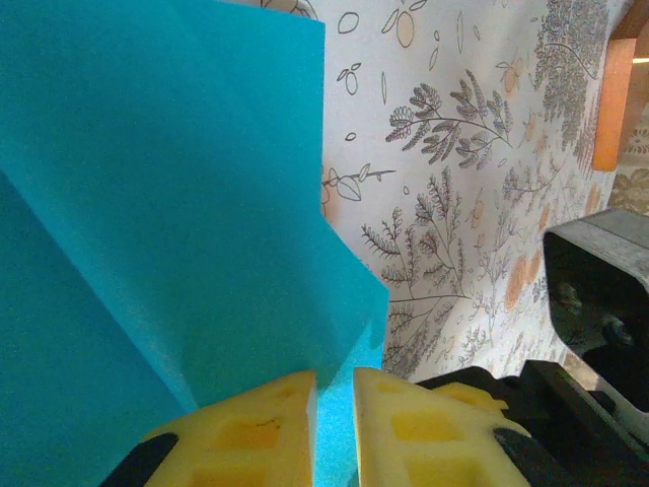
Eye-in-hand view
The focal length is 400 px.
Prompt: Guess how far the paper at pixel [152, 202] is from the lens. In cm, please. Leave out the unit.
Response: 6.8

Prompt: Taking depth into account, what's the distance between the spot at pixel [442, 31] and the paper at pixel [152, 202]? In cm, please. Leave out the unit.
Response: 11.0

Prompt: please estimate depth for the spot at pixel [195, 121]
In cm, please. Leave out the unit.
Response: 6.8

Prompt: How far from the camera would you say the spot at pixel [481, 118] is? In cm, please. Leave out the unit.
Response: 16.6

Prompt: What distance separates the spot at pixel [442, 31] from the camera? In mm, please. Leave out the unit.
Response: 128

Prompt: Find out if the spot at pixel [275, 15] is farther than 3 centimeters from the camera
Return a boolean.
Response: True

